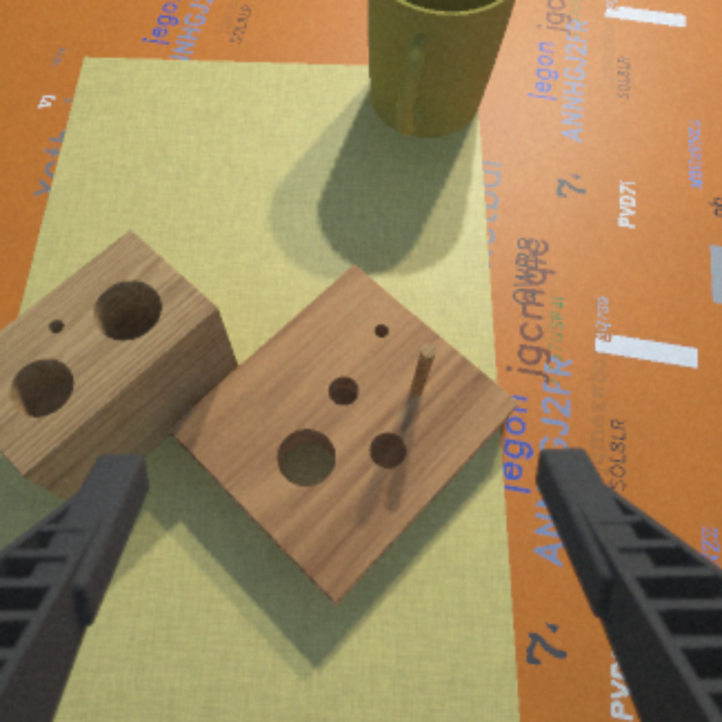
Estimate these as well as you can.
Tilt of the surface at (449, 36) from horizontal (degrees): 88
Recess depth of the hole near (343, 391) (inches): 0.6
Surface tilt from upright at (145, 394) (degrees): 0
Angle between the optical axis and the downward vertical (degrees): 23
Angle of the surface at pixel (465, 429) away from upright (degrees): 90
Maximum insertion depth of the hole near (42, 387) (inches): 1.0
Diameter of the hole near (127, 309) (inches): 1.2
